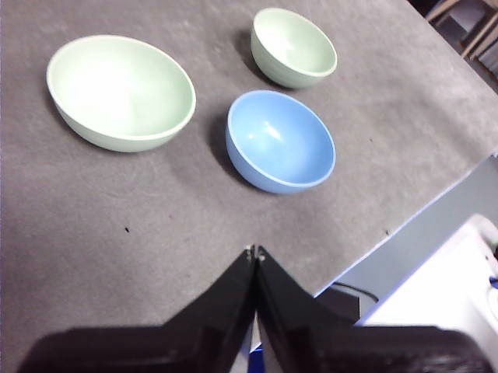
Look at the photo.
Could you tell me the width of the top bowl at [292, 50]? 13.4 centimeters or so.
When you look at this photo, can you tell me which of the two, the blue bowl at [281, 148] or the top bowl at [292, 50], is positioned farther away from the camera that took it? The top bowl is the farther one.
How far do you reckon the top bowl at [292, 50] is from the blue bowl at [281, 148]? The distance is about 21.1 centimeters.
